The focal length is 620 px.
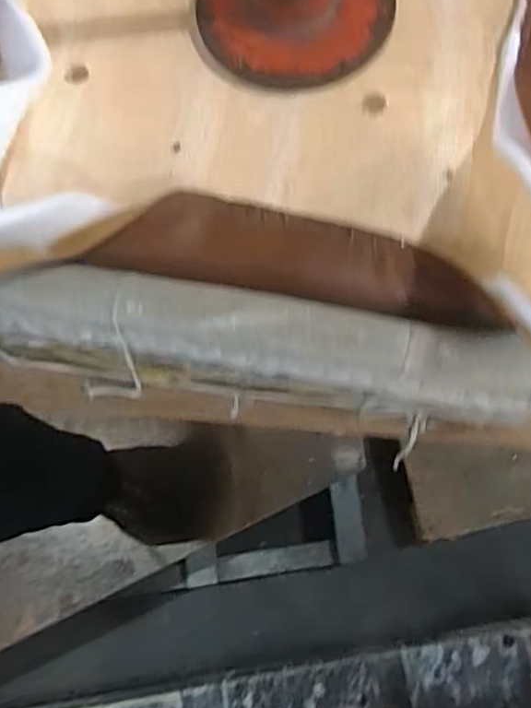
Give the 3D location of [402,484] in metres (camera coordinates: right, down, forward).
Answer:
(0.300, 0.278, 1.335)

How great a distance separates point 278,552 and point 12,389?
0.953 m

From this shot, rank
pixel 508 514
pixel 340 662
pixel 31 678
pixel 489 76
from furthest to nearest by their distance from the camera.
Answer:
pixel 31 678 > pixel 508 514 > pixel 340 662 > pixel 489 76

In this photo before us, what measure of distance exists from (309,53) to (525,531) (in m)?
1.201

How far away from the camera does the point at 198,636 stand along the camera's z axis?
131.0 cm

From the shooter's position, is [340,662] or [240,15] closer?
[240,15]

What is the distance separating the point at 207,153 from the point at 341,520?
3.285 ft

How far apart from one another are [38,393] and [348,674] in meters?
0.424

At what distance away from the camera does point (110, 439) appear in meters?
1.210

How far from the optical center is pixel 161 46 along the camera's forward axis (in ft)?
1.507

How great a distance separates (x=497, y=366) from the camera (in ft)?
1.171

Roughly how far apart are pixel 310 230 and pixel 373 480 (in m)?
1.036

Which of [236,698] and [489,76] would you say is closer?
[489,76]

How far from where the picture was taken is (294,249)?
416 millimetres

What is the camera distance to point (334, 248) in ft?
1.354

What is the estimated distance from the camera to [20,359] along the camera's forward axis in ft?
1.489

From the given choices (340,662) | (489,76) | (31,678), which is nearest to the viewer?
(489,76)

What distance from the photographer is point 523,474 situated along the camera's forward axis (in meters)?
1.270

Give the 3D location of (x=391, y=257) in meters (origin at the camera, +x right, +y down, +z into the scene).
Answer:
(0.085, -0.065, 0.405)

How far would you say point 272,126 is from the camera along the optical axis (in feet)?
1.420

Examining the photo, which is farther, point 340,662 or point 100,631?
point 100,631

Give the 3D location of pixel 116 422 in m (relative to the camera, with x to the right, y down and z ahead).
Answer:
(-0.277, 0.126, 1.229)

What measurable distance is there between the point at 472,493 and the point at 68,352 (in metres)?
1.042
